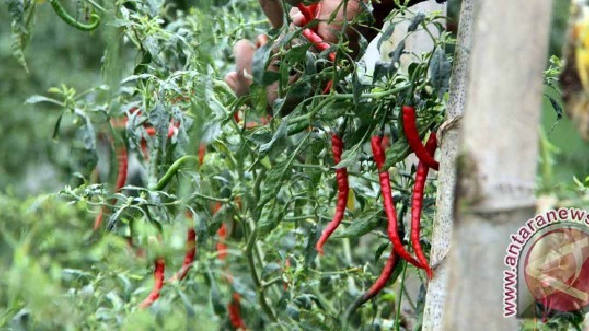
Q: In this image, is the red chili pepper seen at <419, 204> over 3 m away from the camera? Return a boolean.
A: false
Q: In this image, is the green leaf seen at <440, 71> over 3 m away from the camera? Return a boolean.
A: false
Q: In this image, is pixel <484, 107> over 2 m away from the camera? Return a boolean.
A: false
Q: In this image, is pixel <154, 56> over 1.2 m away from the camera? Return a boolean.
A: true
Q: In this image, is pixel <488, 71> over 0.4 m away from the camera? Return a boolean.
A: true
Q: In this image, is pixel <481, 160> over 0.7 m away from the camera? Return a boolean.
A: true
